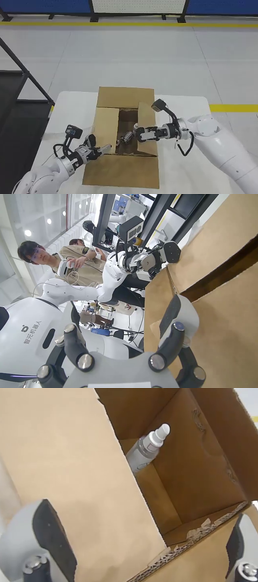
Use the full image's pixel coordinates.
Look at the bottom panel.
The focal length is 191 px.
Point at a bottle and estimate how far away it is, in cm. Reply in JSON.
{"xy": [147, 445], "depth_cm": 28.2}
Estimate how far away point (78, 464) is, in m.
0.163
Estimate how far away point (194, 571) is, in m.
0.189
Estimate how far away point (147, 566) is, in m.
0.172
